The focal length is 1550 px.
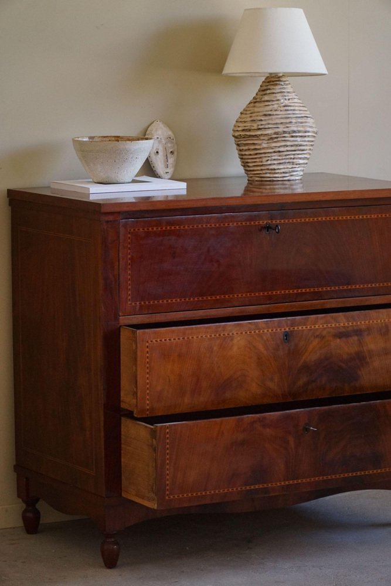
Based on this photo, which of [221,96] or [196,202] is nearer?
[196,202]

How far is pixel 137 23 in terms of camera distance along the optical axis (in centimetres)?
406

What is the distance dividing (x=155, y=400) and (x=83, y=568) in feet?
1.73

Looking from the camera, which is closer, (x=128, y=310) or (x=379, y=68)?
(x=128, y=310)

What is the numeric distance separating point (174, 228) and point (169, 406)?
1.27ft

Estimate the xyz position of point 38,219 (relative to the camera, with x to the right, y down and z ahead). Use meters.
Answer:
(-0.37, -0.17, 3.67)

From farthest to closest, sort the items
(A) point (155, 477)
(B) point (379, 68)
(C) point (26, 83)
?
(B) point (379, 68)
(C) point (26, 83)
(A) point (155, 477)

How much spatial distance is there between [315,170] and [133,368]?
4.77 ft

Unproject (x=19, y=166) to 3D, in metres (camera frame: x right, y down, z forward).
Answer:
(-0.44, -0.32, 3.91)

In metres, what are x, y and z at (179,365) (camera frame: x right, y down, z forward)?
(-0.04, 0.16, 3.33)

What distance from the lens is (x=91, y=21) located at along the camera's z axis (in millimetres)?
3972

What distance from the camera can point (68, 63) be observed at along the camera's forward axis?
3.95 meters

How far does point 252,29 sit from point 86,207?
2.83ft

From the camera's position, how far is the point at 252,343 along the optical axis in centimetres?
344

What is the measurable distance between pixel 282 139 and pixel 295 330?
629 mm

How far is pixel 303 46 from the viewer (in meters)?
3.92

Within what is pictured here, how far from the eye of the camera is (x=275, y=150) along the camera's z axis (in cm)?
391

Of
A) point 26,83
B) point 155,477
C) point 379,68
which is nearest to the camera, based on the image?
point 155,477

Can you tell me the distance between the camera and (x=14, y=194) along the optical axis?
378 centimetres

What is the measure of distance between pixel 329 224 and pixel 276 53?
520 millimetres

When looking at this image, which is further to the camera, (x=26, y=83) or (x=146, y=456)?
(x=26, y=83)

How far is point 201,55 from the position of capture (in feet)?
13.8

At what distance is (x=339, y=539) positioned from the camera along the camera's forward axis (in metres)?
3.87
